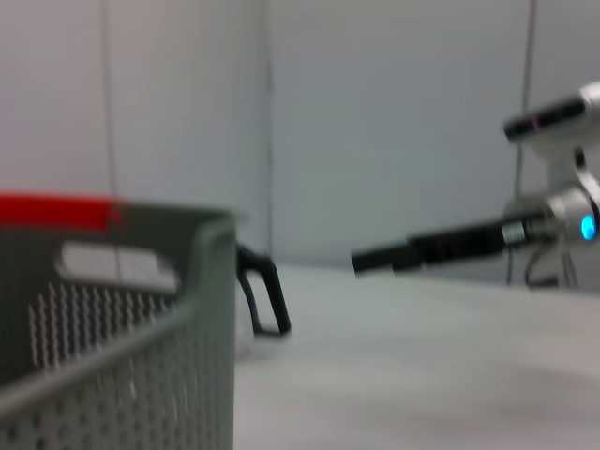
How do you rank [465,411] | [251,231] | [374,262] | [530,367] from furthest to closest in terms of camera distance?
[251,231] → [530,367] → [465,411] → [374,262]

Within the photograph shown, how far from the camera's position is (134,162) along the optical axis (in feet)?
2.103

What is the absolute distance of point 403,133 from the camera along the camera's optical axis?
87.6 centimetres

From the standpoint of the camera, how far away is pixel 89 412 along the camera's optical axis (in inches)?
9.04

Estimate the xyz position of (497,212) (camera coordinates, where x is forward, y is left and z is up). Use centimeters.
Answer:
(85.3, -30.2, 2.5)

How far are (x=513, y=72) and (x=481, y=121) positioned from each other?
0.077 meters

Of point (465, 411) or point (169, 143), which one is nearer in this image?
point (465, 411)

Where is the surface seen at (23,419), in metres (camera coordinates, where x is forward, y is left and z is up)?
(0.200, 0.094, -0.066)

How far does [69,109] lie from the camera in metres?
0.549

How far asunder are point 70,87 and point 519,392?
50.1cm

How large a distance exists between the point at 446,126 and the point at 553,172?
41.5 cm

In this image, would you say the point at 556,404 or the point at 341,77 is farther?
the point at 341,77

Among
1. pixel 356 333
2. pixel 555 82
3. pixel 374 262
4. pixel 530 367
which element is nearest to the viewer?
pixel 374 262

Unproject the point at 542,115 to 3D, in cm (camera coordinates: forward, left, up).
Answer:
(42.8, -18.5, 8.4)

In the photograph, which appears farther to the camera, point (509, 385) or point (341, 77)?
point (341, 77)

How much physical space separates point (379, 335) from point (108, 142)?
36.1 centimetres

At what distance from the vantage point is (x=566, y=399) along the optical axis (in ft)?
1.637

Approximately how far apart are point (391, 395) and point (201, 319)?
0.874 feet

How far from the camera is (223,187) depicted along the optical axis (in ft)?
2.698

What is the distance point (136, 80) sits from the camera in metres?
0.633

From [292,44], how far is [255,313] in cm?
48.5

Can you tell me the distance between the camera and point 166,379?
0.277 m

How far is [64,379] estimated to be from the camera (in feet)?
0.678
